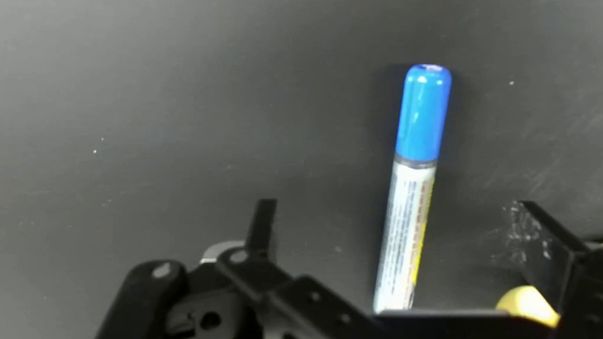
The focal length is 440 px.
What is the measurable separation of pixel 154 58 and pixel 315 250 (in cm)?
11.5

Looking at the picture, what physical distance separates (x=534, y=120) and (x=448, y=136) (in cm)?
3.7

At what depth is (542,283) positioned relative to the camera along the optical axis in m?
0.14

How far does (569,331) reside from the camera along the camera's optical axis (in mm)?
79

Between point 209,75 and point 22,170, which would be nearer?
point 209,75

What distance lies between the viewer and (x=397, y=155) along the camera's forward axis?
0.18 metres

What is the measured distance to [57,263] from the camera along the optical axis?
0.23 meters

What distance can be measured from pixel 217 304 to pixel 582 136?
0.554ft

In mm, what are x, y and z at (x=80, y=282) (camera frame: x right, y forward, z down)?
(-115, 231, 59)

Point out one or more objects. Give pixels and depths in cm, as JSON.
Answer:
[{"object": "marker", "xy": [412, 199], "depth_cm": 18.7}]

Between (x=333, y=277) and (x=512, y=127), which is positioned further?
(x=333, y=277)

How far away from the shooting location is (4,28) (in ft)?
0.57

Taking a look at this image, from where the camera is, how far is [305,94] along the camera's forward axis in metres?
0.18

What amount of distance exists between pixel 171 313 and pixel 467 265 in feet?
0.54

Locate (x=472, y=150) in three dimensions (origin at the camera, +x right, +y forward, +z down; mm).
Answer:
(76, 191, -8)

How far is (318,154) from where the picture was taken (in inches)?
7.64

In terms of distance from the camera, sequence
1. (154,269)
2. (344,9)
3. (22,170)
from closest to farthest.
1. (154,269)
2. (344,9)
3. (22,170)

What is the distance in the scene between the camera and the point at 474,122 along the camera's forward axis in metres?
0.18
